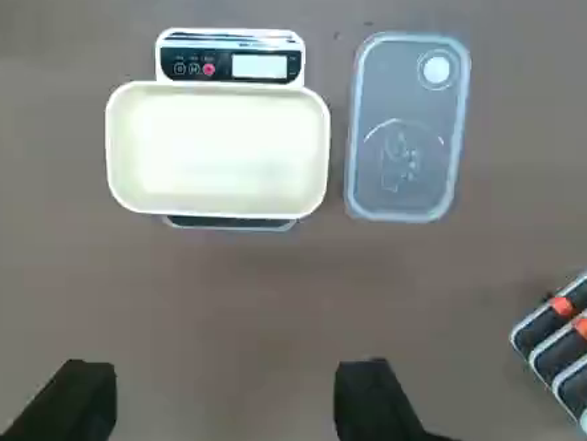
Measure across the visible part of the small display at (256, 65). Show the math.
Actual size ≈ 5.5 cm
Endpoints: (231, 65), (287, 67)
Size in the image = √((287 - 231)² + (67 - 65)²) = 56 px
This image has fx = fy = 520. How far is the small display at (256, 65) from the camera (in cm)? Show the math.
Distance from the camera = focal length × actual size / size in the image = 520 × 5.5 / 56 = 51.1 cm
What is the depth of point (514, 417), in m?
0.611
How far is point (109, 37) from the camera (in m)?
0.523
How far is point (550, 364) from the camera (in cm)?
51.1
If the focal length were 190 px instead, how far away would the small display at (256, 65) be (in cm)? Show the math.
Distance from the camera = focal length × actual size / size in the image = 190 × 5.5 / 56 = 18.7 cm
